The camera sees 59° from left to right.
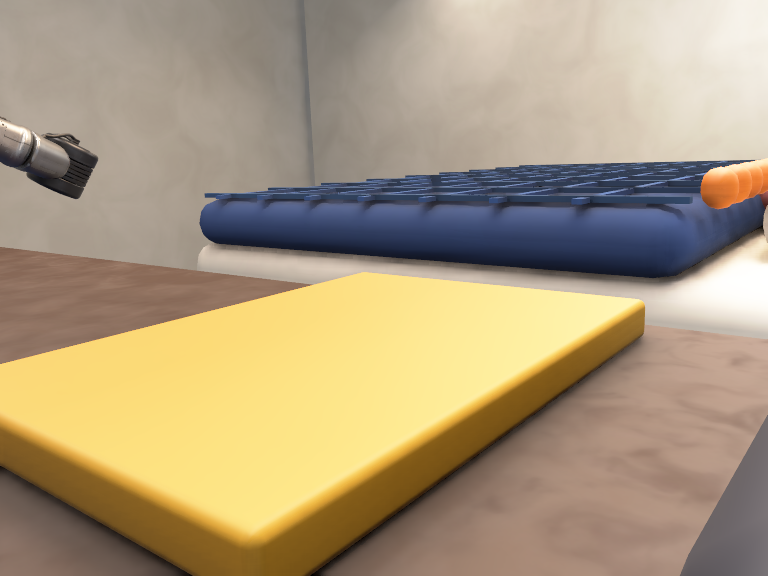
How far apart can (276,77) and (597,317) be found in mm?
5405

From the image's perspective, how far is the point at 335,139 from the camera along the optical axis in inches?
213.68

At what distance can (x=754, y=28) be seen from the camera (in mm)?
3521

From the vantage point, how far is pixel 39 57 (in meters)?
3.97

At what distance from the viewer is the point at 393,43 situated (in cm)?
492.0

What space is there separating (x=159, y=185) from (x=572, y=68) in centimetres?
283.0

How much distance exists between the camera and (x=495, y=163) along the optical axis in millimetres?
4586

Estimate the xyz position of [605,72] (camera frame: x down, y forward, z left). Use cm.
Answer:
(-128.4, 402.8, -131.9)

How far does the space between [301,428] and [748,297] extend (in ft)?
2.72

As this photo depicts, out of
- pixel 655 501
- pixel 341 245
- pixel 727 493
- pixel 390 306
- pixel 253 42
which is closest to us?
pixel 727 493

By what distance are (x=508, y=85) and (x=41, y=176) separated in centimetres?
369.1

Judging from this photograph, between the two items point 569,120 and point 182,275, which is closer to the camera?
point 182,275

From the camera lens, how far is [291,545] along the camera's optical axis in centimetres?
18.6

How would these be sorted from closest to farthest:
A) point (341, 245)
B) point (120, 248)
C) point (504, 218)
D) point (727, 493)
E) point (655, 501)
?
1. point (727, 493)
2. point (655, 501)
3. point (504, 218)
4. point (341, 245)
5. point (120, 248)

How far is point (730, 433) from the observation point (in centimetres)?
28.1

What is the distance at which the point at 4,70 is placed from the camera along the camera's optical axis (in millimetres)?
3828

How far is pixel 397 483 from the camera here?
223 millimetres

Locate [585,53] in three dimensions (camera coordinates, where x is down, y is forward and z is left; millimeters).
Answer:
(-1415, 4081, -1216)

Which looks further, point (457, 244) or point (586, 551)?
point (457, 244)

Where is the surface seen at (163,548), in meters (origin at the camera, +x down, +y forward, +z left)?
(0.078, 0.202, 0.066)

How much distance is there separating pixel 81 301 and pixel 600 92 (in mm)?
3982

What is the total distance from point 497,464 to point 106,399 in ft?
0.53

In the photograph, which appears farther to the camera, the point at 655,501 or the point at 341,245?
the point at 341,245
